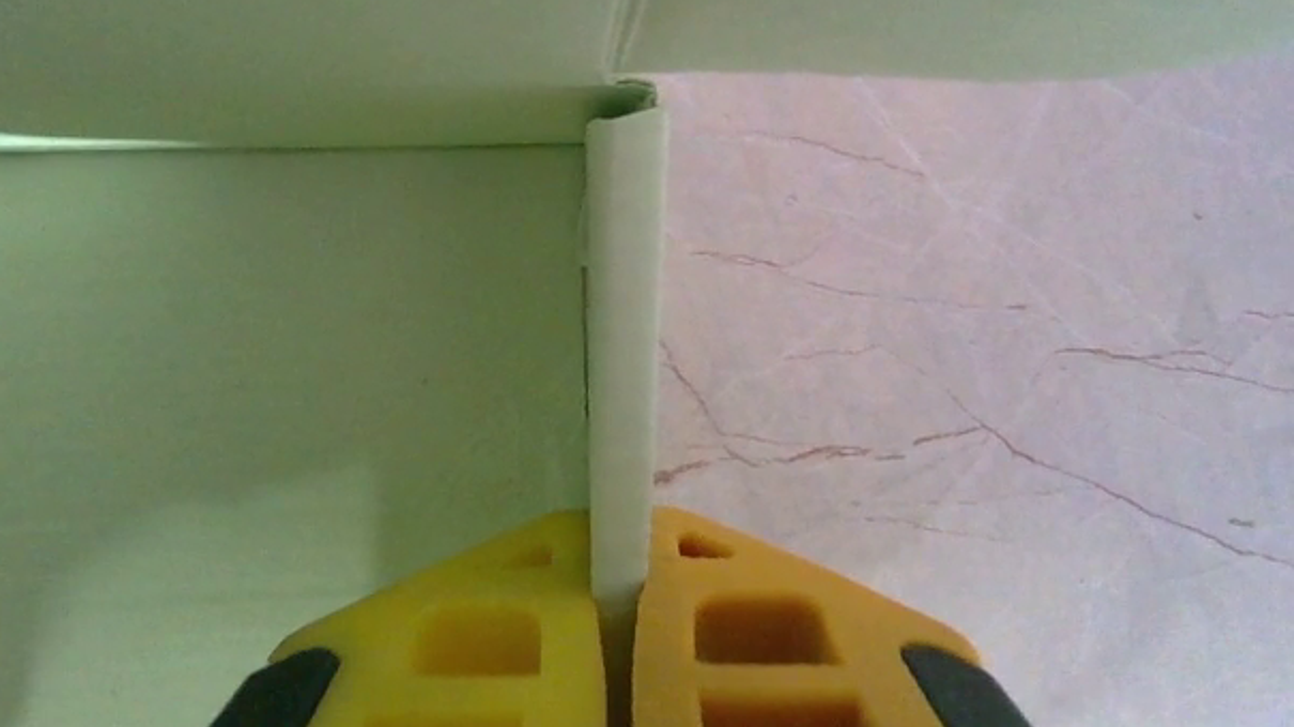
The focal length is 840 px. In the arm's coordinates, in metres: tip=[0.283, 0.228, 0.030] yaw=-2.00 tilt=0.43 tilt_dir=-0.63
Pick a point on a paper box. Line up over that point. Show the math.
Paper box: pixel (255, 373)
Going straight down, the gripper lands at: (598, 498)
Offset right in the picture ≈ -0.044 m
Offset up in the picture ≈ 0.017 m
Picture right, in the arm's axes = (cos(yaw), sin(yaw)) = (cos(-2.00), sin(-2.00)) = (-0.416, -0.909)
Picture up, in the arm's axes = (-sin(yaw), cos(yaw)) = (0.909, -0.416)
Move = offset right × picture right + offset up × picture up = -0.044 × (-0.416, -0.909) + 0.017 × (0.909, -0.416) = (0.034, 0.033) m
Target = tip + move = (0.283, 0.228) + (0.034, 0.033) = (0.317, 0.261) m
Length of the move = √(0.034² + 0.033²) = 0.047 m
Lined up before moving (within 0.02 m)? 0.047 ≥ 0.02, so no
